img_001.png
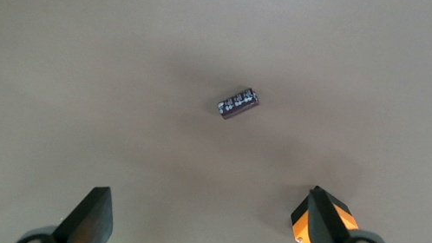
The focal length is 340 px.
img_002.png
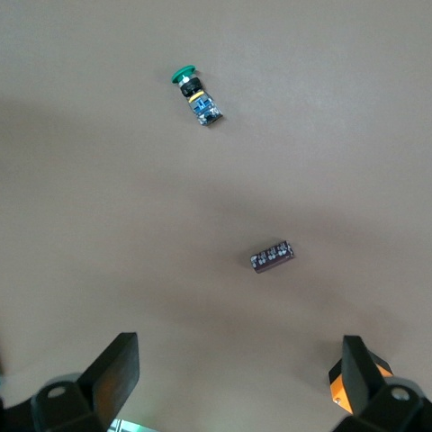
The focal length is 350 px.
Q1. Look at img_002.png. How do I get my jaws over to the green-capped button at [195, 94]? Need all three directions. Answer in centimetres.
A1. 8.4 centimetres left, 18.9 centimetres up, 33.4 centimetres forward

